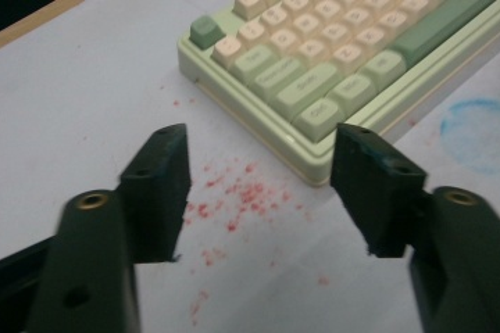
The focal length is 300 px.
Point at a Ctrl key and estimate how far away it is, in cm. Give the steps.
Pixel: (207, 33)
Opposite edges: (194, 43), (215, 22)
Size in pixels = sqrt((215 - 194)**2 + (43 - 22)**2) = 30 px
Physical size ~ 1.9 cm
Distance from the camera = focal length * physical size / size in pixels = 300 * 1.9 / 30 = 19.0 cm
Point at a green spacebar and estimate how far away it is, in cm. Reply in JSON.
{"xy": [415, 43], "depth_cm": 16.4}
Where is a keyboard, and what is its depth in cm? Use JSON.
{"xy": [306, 65], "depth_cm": 17.6}
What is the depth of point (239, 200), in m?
0.167
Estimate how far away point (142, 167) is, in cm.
8.0
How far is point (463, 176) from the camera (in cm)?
15.0
